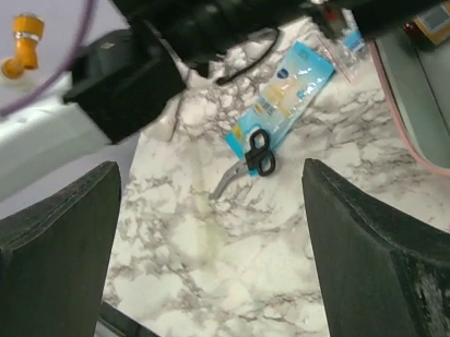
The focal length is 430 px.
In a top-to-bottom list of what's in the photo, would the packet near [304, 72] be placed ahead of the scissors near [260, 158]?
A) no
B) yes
B)
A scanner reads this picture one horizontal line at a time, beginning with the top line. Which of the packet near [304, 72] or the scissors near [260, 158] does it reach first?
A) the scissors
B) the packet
B)
